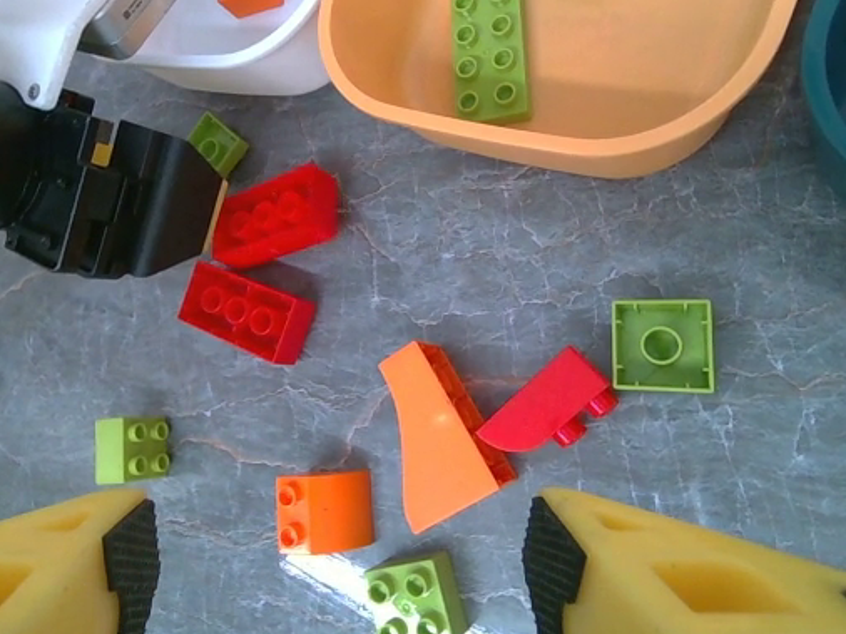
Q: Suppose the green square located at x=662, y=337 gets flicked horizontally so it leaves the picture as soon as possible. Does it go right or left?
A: Right
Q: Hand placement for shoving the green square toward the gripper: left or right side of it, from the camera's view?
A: Right
